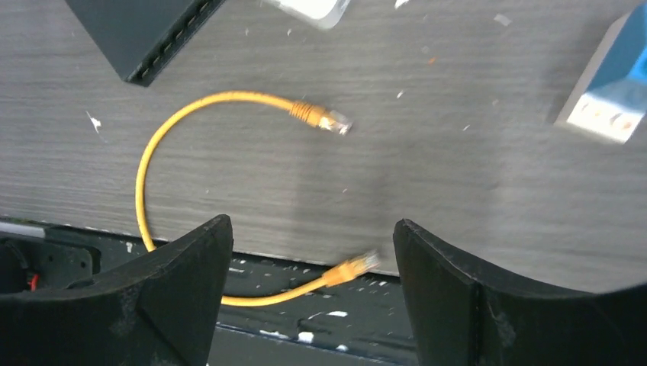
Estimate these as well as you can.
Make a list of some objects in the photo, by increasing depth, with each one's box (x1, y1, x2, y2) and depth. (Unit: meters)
- blue and white box: [555, 4, 647, 143]; 0.177 m
- yellow ethernet cable: [135, 91, 379, 307]; 0.235 m

